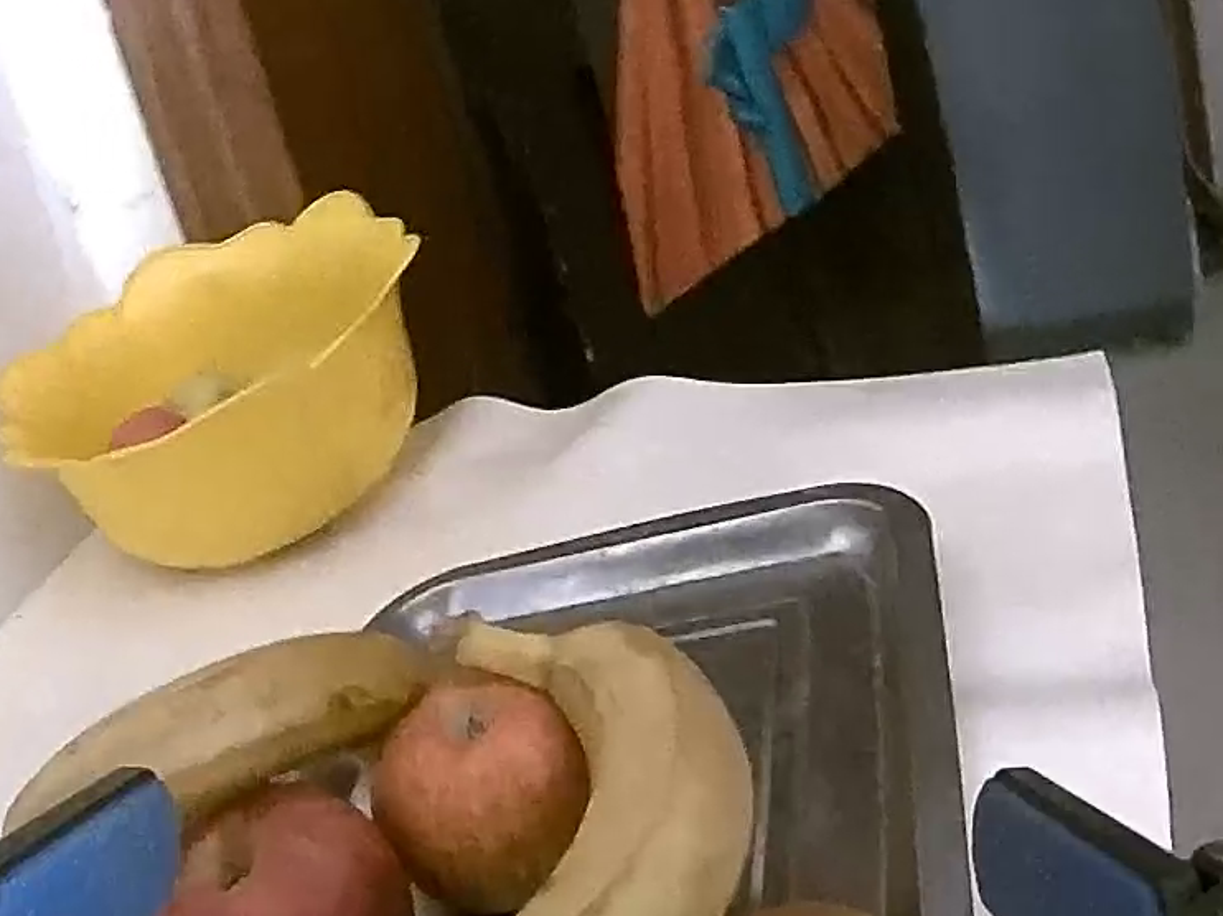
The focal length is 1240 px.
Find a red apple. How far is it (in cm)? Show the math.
Position in the image: (482, 778)
Edge pixels: (424, 889), (535, 691)
Size in pixels = sqrt((535 - 424)^2 + (889 - 691)^2) = 227 px
Actual size: about 5.6 cm
Depth = focal length * actual size / size in pixels = 1240 * 5.6 / 227 = 30.6 cm
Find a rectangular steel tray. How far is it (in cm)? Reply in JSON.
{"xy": [803, 600], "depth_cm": 39.0}
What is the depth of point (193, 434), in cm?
46.7
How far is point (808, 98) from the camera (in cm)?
118.2
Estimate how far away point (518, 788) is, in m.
0.286
